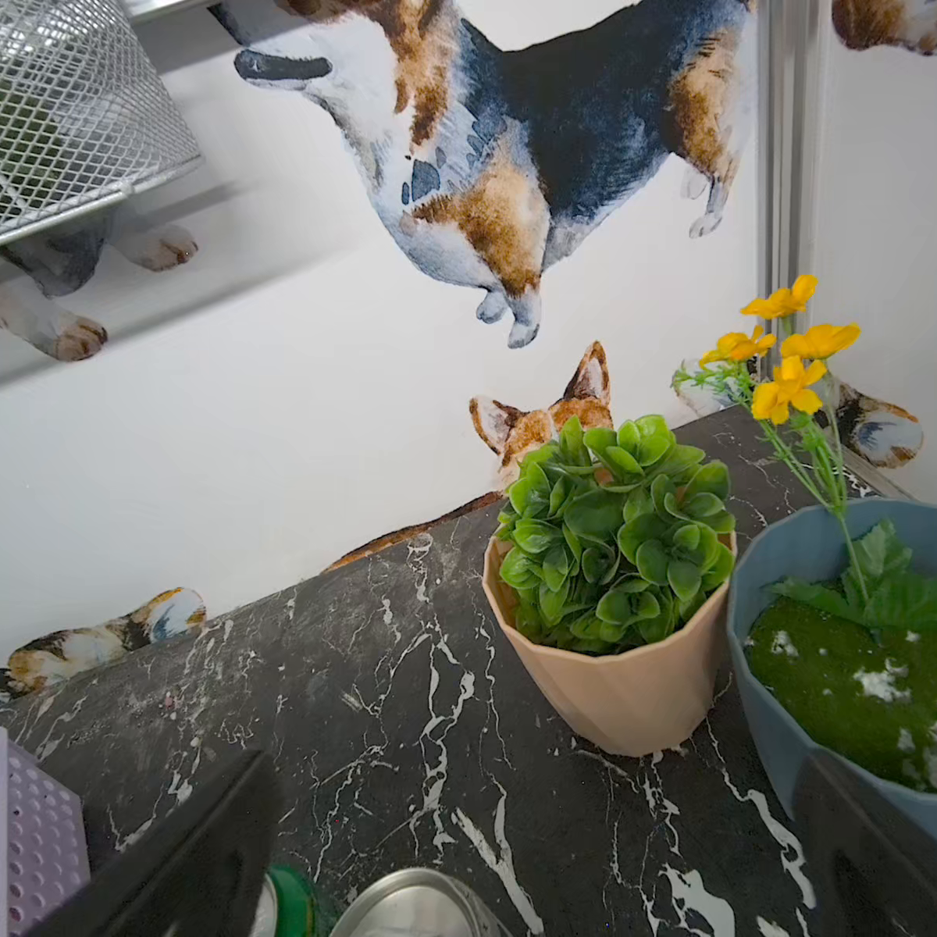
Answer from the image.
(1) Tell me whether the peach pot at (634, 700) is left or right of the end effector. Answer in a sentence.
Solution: The peach pot at (634, 700) lies to the gripper's right.
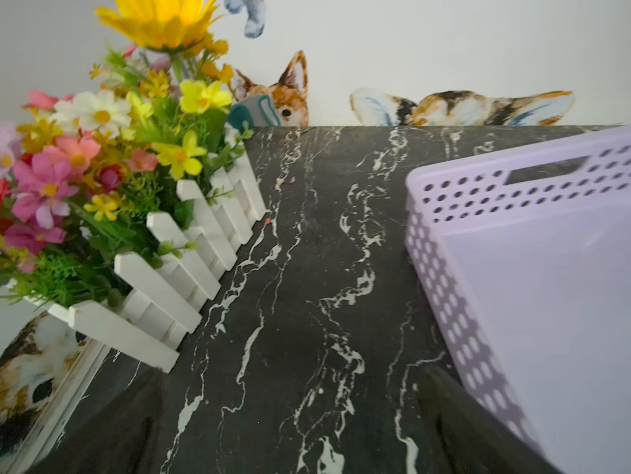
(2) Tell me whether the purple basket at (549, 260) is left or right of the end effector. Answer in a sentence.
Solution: The purple basket at (549, 260) lies to the gripper's right.
